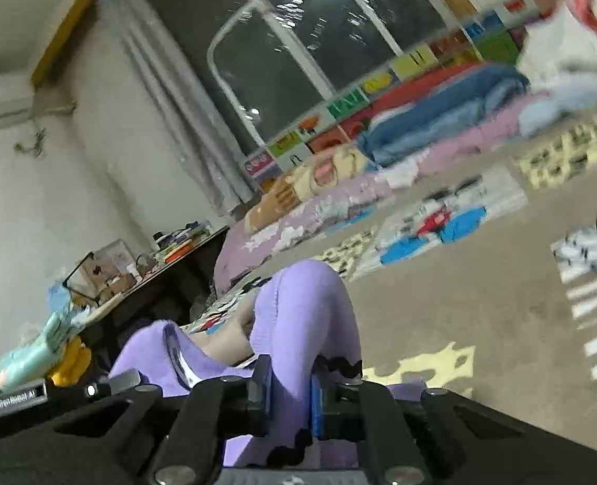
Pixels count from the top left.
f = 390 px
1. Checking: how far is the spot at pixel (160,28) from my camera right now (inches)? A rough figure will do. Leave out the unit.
69
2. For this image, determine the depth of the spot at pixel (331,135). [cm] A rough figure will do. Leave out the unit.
166
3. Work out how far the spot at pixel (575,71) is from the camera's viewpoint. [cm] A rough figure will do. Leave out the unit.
77
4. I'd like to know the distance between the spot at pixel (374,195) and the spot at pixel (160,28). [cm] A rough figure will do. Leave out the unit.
151
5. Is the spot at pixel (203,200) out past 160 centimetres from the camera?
yes
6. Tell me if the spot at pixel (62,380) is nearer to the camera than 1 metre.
yes
